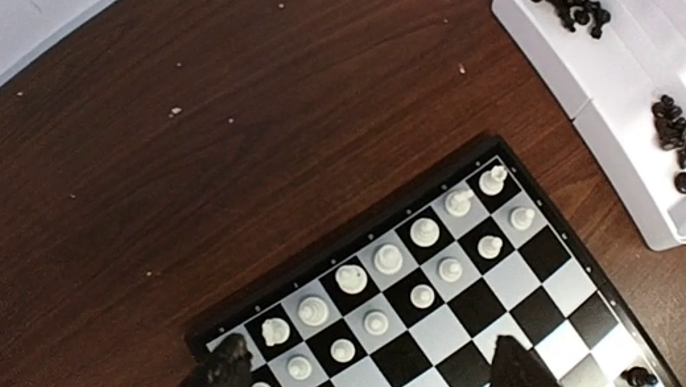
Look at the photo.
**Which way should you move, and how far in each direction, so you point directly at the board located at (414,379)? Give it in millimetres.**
I'd say 30 millimeters right and 174 millimeters down.

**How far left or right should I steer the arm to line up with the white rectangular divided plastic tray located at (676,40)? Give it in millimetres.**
Maybe 314 millimeters right.

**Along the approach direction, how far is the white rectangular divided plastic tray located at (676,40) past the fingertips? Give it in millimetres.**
320 millimeters or so.

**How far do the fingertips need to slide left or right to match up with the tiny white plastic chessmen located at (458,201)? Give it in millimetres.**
Roughly 62 millimeters right.

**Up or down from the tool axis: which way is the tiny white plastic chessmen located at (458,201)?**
The gripper should go down.

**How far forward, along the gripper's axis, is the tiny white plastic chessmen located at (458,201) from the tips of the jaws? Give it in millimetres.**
Roughly 196 millimeters ahead of the tips.

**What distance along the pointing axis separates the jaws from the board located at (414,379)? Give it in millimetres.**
About 110 millimeters along the axis.

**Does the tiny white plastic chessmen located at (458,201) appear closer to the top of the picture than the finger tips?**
Yes.

